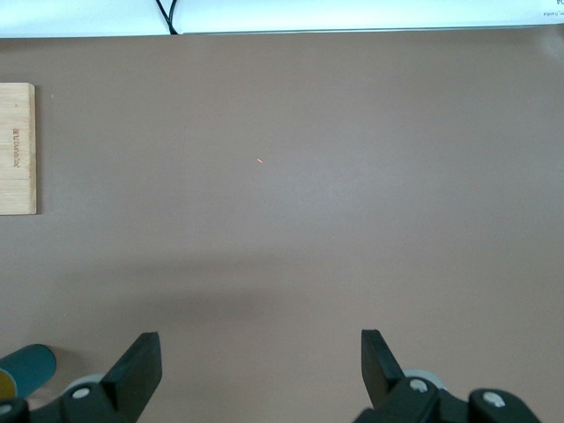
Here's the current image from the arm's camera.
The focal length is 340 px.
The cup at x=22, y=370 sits 21 in from the camera.
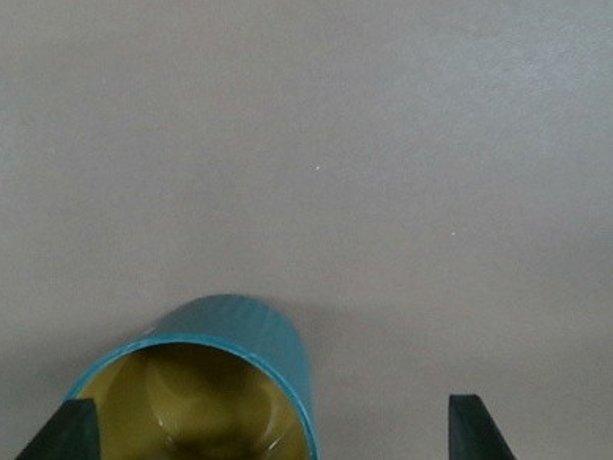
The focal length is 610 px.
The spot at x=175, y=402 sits 11 in from the camera.
